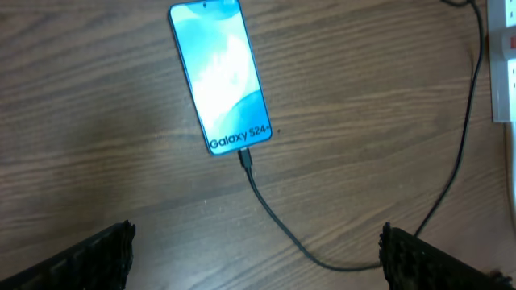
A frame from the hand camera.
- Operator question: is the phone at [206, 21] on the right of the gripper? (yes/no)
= No
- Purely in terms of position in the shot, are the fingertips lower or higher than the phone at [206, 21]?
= Lower
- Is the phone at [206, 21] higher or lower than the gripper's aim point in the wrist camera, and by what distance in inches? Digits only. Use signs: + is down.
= -2.7
